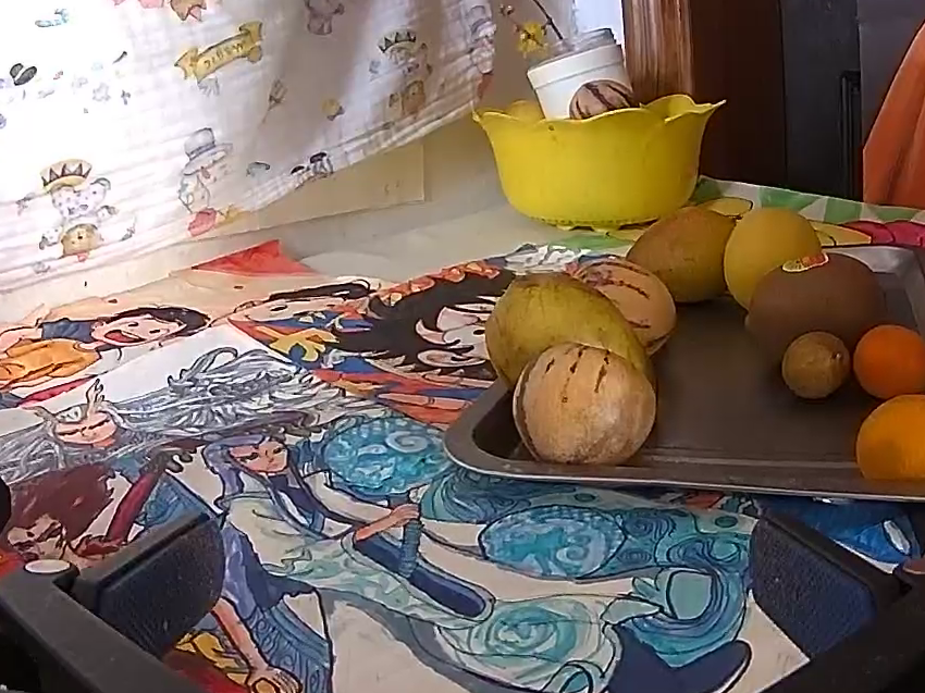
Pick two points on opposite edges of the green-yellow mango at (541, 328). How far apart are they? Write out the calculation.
Physical size: about 5.7 cm
Edges: (484, 332), (629, 322)
Apparent size = sqrt((629 - 484)^2 + (332 - 322)^2) = 145 px
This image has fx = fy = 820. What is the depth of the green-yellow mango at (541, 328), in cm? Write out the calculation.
Distance from the camera = focal length * physical size / apparent size = 820 * 5.7 / 145 = 32.2 cm
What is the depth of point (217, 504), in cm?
26.9
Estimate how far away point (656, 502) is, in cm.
25.9
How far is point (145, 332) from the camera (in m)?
0.492
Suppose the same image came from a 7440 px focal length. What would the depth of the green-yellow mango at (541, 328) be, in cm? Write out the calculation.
Distance from the camera = focal length * physical size / apparent size = 7440 * 5.7 / 145 = 292.5 cm
